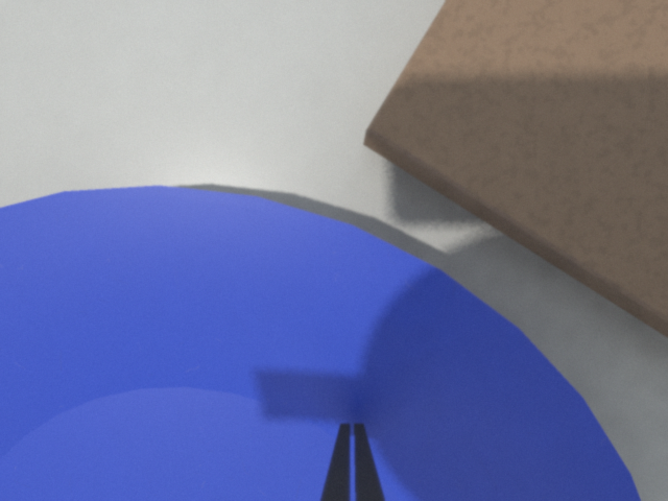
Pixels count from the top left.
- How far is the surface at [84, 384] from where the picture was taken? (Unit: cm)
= 11.1
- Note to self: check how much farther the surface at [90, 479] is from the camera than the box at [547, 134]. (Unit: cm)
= 3.6
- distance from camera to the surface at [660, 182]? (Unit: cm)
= 8.0
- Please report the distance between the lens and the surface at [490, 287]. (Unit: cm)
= 10.8
